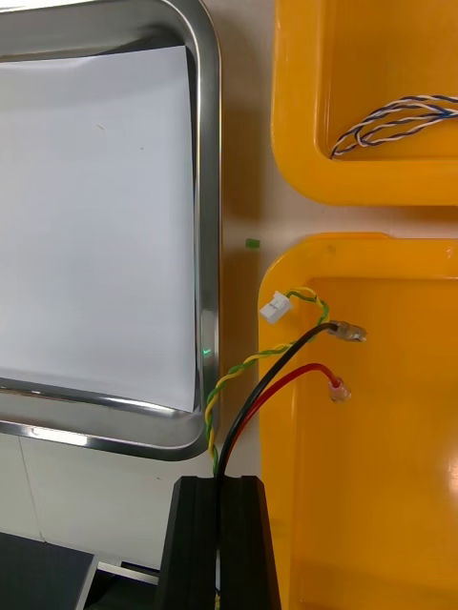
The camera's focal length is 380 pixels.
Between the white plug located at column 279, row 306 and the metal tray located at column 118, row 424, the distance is 16 cm.
